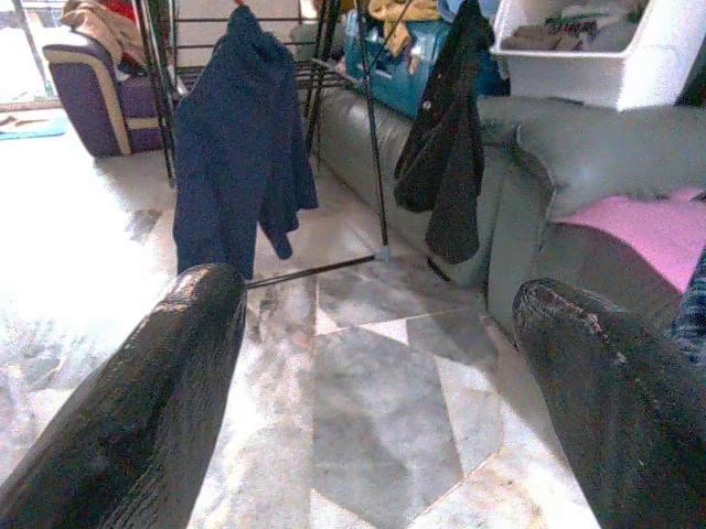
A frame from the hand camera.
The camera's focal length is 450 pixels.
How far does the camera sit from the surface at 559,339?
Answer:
8.2 cm.
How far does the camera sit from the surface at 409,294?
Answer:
127.1 cm.
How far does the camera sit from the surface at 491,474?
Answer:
85.3 cm.
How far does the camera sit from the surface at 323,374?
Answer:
103.2 cm.
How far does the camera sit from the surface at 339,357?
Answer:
107.4 cm.
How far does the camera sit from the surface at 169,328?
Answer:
6.8 cm.
